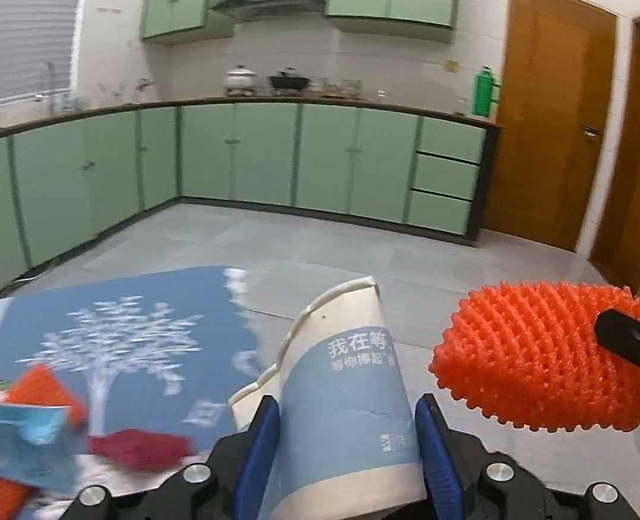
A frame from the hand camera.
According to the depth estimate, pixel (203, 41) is 2.6 metres from the camera.
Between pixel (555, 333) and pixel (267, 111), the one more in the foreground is pixel (555, 333).
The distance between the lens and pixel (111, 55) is 2.1 metres.
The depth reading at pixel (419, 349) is 1.2 metres.
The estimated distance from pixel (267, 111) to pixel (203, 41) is 1.2 metres.
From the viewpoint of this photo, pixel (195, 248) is 1.8 metres away.
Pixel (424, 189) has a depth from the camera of 2.1 metres.
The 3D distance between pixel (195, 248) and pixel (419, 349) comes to 1.2 metres.
